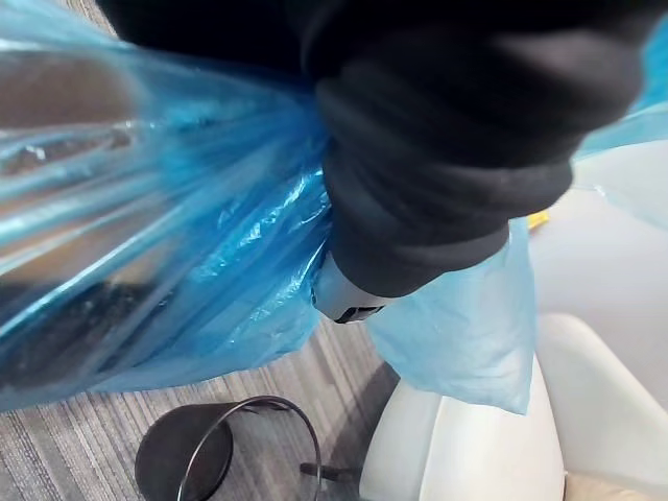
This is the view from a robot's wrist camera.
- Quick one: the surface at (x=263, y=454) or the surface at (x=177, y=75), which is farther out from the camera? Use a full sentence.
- Of the surface at (x=177, y=75) and the surface at (x=263, y=454), the one farther from the camera is the surface at (x=263, y=454).
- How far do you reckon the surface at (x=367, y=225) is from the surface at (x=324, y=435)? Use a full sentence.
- The real-world distance between the surface at (x=367, y=225) and the surface at (x=324, y=435) is approximately 85.6 cm.
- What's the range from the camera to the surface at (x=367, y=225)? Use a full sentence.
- The distance from the camera to the surface at (x=367, y=225) comes out to 7.7 cm.
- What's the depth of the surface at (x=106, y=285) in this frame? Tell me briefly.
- The surface at (x=106, y=285) sits 8.3 cm from the camera.
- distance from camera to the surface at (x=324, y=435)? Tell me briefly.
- The depth of the surface at (x=324, y=435) is 80.2 cm.
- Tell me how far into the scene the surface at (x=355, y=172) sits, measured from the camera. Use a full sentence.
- The z-distance from the camera to the surface at (x=355, y=172) is 7.1 cm.
